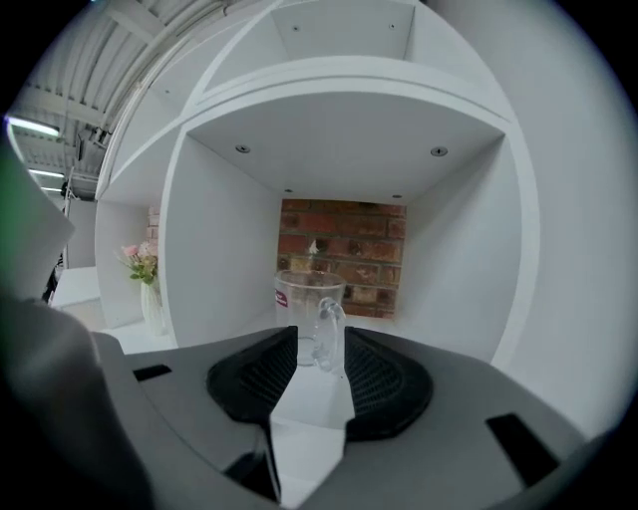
depth reading for point (x=278, y=123):
9.3cm
est. distance point (x=199, y=214) to point (x=351, y=220):
31.5cm
point (x=351, y=220)/point (x=399, y=178) closer to camera:
point (x=399, y=178)
point (x=242, y=174) rearward offset from point (x=199, y=214):
5.1cm
